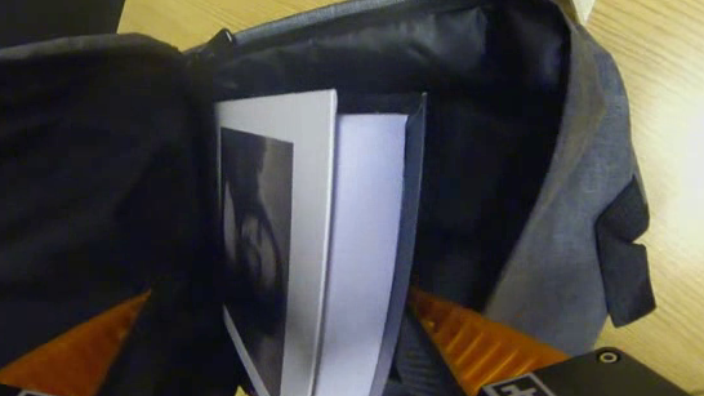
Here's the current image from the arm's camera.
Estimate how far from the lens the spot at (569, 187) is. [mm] 166 mm
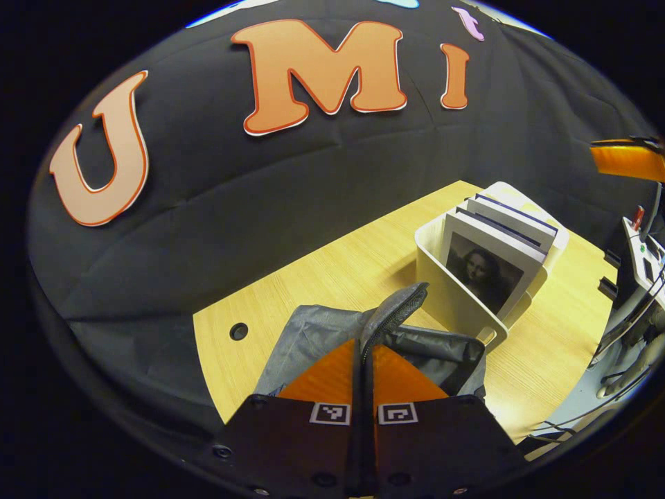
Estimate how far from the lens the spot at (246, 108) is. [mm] 289 mm
